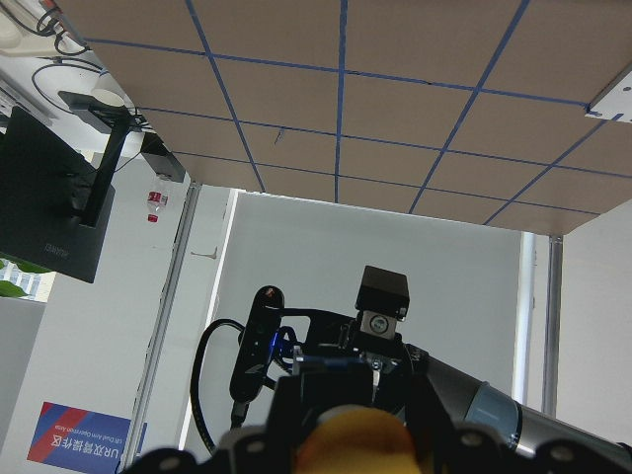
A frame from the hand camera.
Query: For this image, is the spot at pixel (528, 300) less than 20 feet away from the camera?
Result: yes
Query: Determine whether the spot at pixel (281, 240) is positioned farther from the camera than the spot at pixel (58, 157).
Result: yes
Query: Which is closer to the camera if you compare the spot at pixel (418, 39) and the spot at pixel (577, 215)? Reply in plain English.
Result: Of the two, the spot at pixel (418, 39) and the spot at pixel (577, 215), the one nearest the camera is the spot at pixel (418, 39).
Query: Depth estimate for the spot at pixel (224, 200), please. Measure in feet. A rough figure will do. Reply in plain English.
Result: Relative to the camera, the spot at pixel (224, 200) sits at a depth of 8 feet.
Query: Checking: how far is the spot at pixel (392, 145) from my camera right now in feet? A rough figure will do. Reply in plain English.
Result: The estimated depth of the spot at pixel (392, 145) from the camera is 3 feet.
